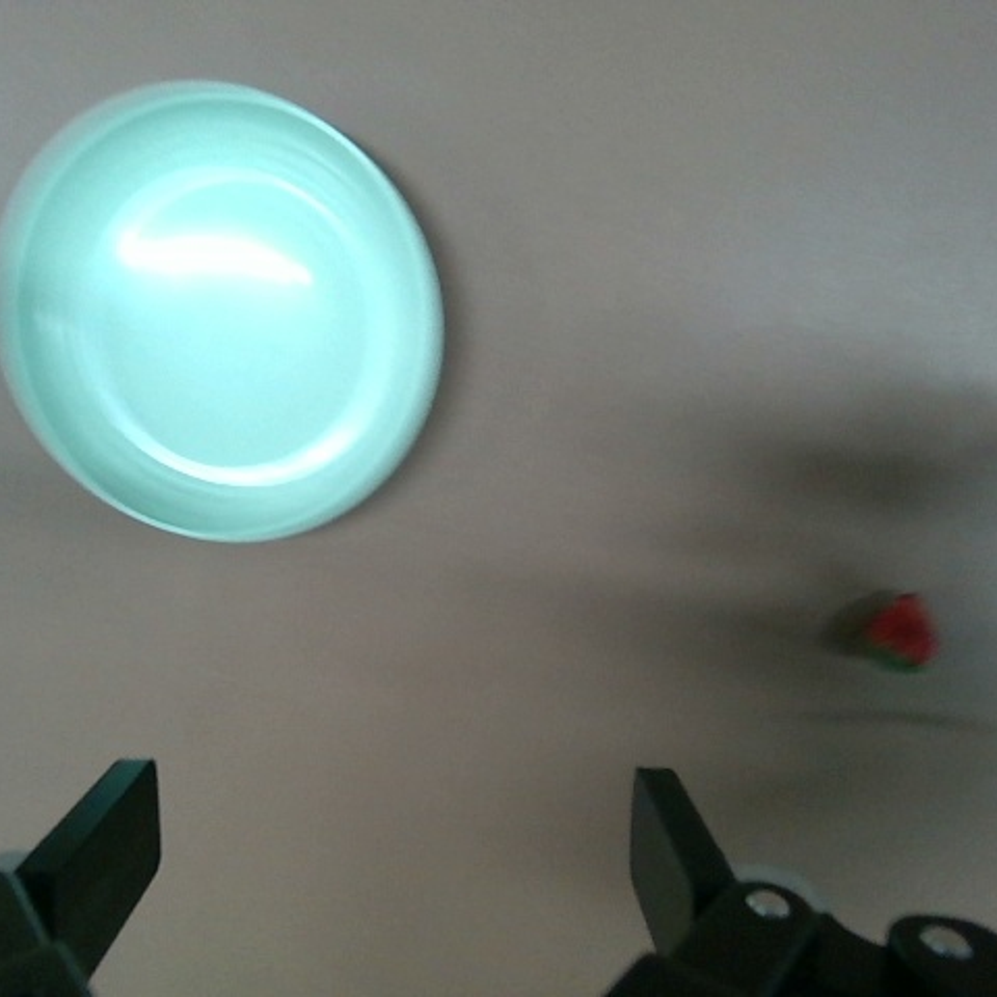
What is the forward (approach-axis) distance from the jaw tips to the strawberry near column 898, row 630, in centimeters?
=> 22.5 cm
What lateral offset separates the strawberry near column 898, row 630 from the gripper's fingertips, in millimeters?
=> Right by 230 mm
